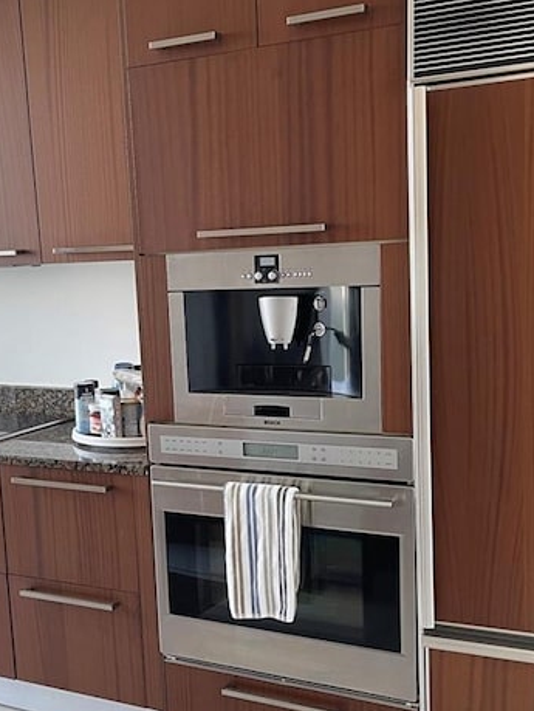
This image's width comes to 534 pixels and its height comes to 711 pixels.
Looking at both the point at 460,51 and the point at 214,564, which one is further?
the point at 214,564

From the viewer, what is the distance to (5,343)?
3.74 meters

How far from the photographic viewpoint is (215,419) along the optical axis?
2.65 m

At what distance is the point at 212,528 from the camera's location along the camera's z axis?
269 cm

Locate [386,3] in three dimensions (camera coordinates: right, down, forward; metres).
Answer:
(0.26, -0.77, 2.34)

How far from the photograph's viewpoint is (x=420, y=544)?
7.77ft

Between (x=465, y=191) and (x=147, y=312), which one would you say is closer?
(x=465, y=191)

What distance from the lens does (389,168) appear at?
2.37 m

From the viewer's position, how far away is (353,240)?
2.43 meters

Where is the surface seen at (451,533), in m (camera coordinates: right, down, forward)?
(0.42, 0.41, 2.35)

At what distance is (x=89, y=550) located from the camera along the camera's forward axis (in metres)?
2.88

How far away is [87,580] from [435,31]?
5.61 ft

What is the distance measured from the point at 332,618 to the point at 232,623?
0.29 meters

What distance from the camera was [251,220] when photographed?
2.55 metres

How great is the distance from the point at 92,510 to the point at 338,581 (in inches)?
29.7

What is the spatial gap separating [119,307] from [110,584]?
1017mm

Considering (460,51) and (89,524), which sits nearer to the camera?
(460,51)

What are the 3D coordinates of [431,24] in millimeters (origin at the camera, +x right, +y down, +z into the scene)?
(337, -686, 2229)

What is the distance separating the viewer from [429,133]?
226 centimetres

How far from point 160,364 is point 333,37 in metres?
0.91

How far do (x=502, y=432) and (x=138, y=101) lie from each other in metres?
1.23
